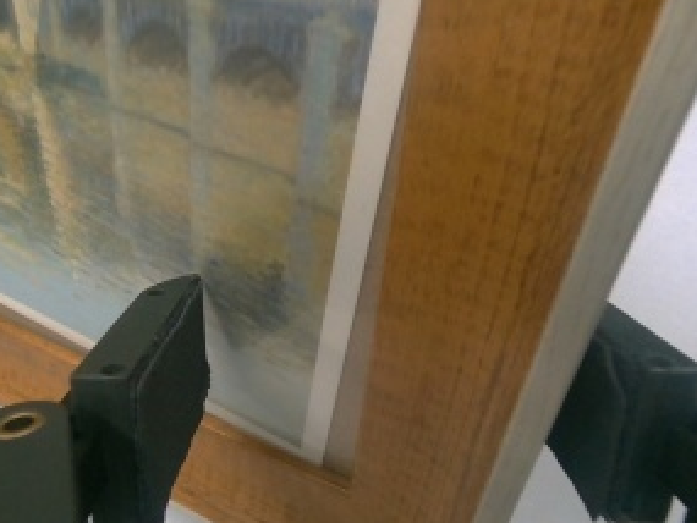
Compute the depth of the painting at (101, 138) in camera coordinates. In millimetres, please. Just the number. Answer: 86
